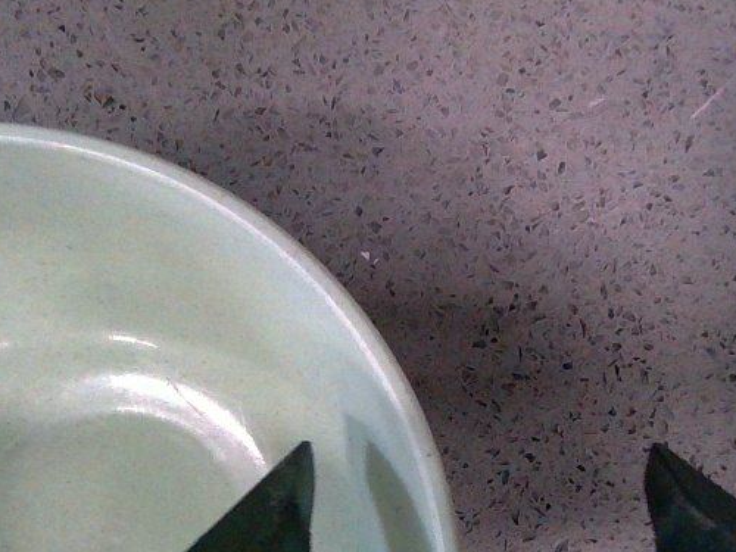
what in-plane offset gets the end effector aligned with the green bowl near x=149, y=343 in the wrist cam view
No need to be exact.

left by 0.06 metres and up by 0.01 metres

